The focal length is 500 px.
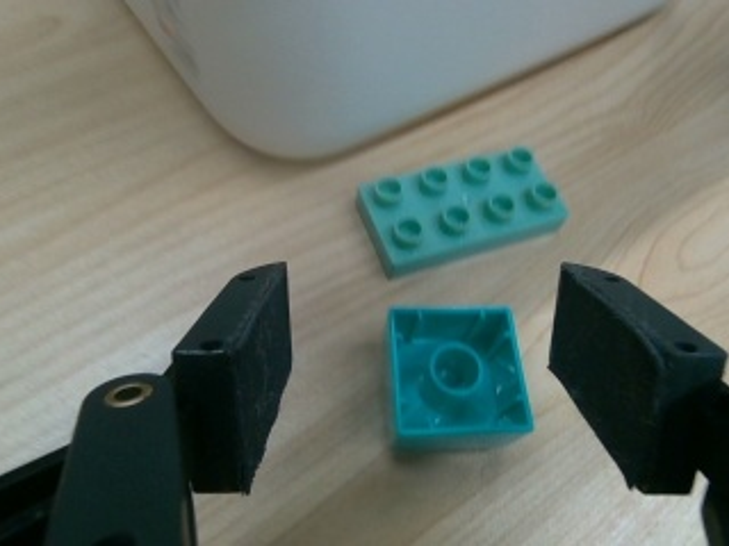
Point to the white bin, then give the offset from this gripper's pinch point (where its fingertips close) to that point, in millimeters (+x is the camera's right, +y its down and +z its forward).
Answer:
(367, 58), offset (-11, -67, 23)

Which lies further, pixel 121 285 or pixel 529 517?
pixel 121 285

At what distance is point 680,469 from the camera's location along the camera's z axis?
71 mm

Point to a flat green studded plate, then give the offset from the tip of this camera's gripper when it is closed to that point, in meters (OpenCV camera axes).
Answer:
(461,208), offset (0.018, -0.028, 0.040)

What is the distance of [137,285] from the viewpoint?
147mm

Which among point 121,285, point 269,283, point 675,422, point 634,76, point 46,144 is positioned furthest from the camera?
point 634,76

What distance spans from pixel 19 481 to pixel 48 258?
10.5cm

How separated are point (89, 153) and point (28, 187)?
22mm

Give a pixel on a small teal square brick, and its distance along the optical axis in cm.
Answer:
[456, 374], 12.2 cm

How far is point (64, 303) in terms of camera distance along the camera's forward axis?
142 mm

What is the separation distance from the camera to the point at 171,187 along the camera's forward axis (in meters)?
0.165

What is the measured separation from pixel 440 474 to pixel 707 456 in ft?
0.232

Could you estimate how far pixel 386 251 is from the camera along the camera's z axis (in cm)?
15.0

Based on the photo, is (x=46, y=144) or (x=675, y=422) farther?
(x=46, y=144)

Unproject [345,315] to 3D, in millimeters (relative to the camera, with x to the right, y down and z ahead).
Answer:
(-6, 13, 148)

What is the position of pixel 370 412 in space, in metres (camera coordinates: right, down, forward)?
(0.002, 0.038, 0.134)

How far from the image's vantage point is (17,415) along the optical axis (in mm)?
126

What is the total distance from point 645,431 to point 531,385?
7.1 centimetres

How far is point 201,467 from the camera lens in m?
0.073

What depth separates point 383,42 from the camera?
0.135 m
